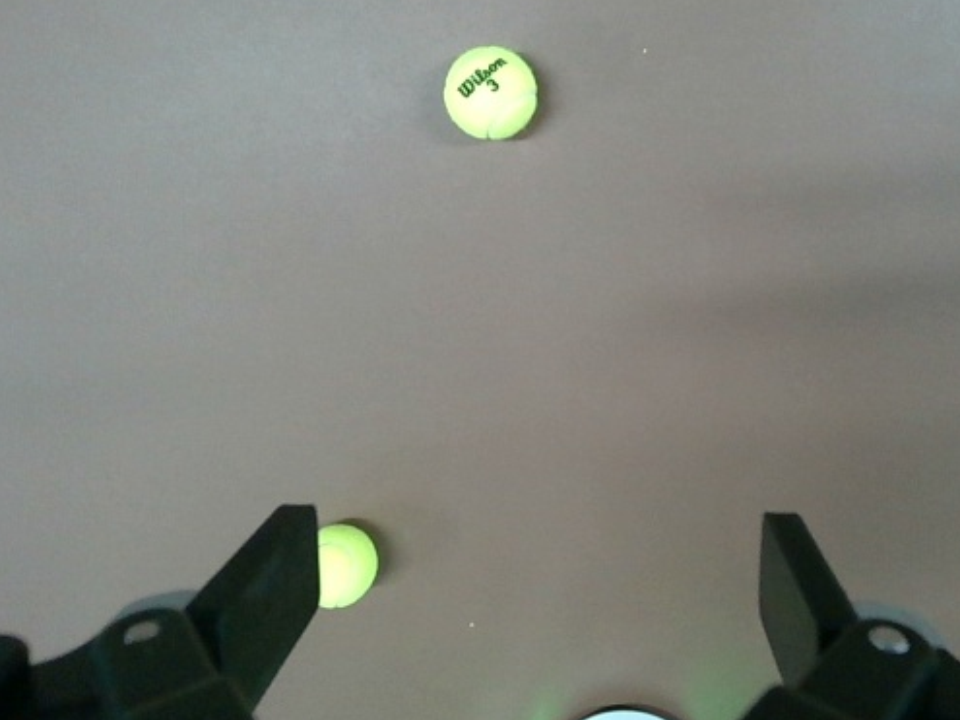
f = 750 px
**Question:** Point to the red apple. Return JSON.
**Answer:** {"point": null}

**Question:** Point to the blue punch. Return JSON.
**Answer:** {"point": null}

**Question:** Find the Wilson name and give the pixel. Return JSON.
**Answer:** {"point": [491, 94]}

